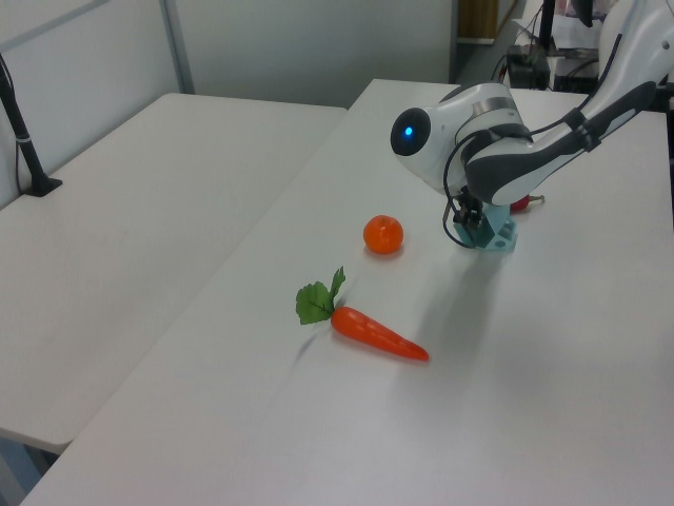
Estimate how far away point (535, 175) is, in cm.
84.9
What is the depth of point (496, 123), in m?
0.865
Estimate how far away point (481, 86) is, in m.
0.890
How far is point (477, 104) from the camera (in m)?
0.881
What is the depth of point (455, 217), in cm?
110.2
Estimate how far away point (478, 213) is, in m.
1.128
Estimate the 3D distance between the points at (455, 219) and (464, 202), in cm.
3.5
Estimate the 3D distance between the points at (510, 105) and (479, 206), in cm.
25.9
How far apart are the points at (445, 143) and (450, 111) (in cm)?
4.6
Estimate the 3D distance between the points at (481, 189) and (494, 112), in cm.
10.6
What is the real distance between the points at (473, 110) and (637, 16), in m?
0.224
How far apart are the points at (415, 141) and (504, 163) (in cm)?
12.5
